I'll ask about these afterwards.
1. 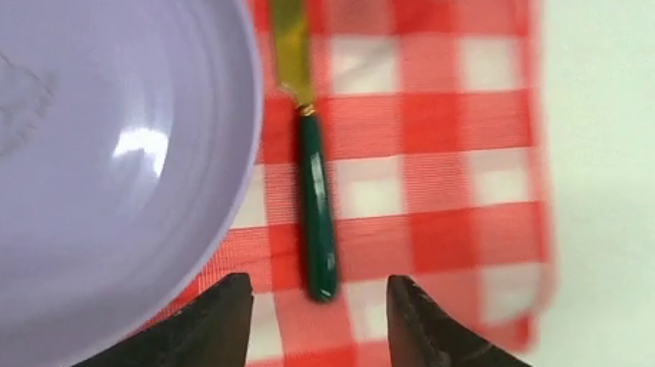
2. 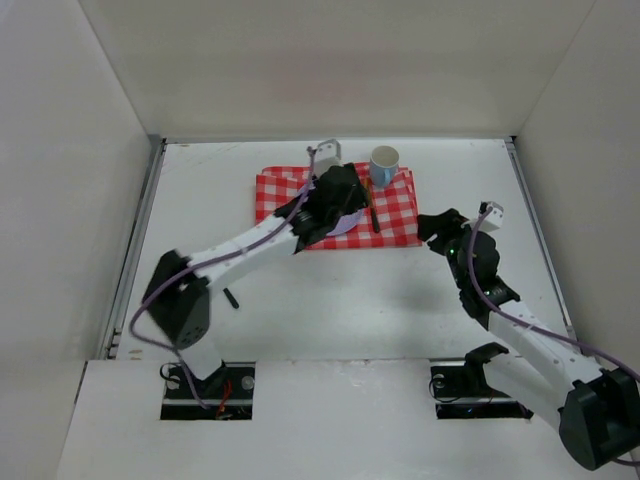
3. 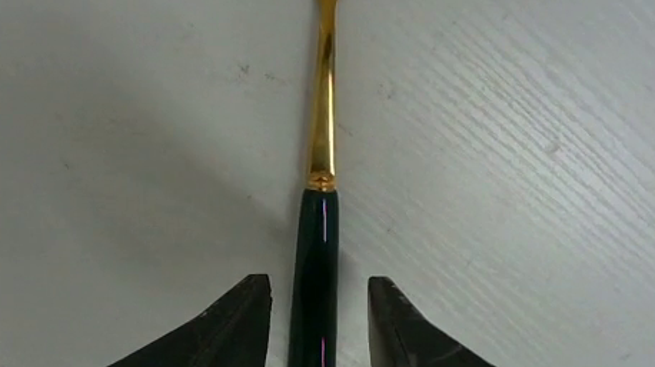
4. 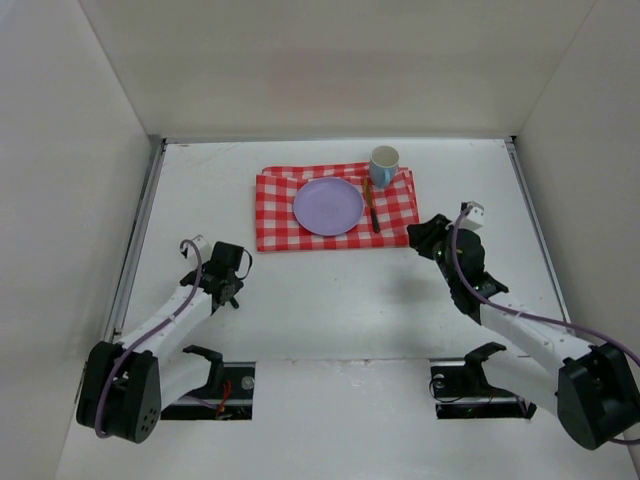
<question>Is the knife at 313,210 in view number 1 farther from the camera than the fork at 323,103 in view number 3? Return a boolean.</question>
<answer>True</answer>
